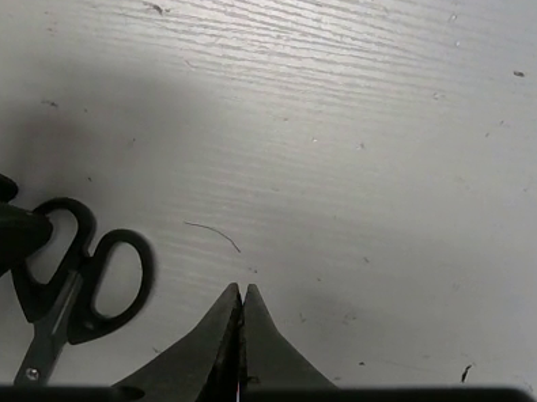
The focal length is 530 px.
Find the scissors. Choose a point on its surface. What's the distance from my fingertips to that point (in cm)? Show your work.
Where the fingertips would meet: at (241, 296), depth ≈ 14.9 cm
Scissors: at (60, 304), depth ≈ 24.5 cm
Ahead = object depth − fingertip depth = 24.5 − 14.9 = 9.6 cm
Right of the fingertips ≈ -8.8 cm
Down from the fingertips ≈ 1.4 cm
Straight-line distance = √(ahead² + right² + down²) = √(9.6² + (-8.8)² + 1.4²) = 13.1 cm
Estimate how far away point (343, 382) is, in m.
0.247
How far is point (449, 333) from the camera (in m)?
0.238
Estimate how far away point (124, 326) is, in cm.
24.9
